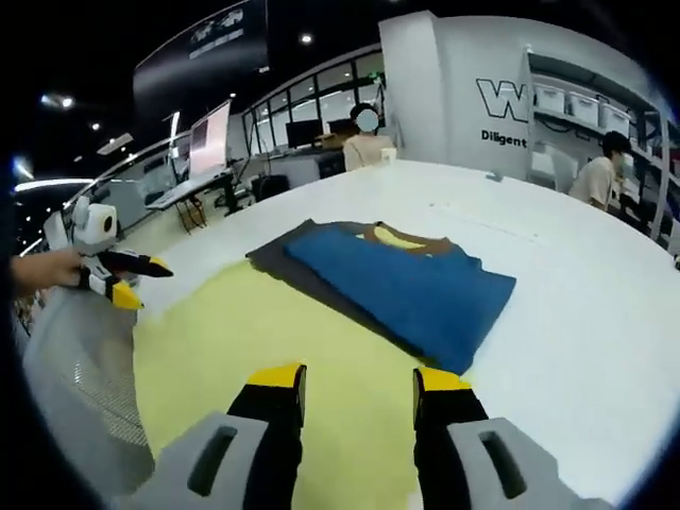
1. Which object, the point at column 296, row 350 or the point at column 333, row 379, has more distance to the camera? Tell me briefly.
It's the point at column 296, row 350.
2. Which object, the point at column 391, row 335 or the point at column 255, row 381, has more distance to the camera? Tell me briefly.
It's the point at column 391, row 335.
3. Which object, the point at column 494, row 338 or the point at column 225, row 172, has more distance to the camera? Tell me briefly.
It's the point at column 225, row 172.
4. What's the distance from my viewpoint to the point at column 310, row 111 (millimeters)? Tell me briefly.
3840 millimeters from the camera.
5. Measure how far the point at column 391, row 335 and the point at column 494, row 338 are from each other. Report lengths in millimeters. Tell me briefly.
Roughly 101 millimeters.
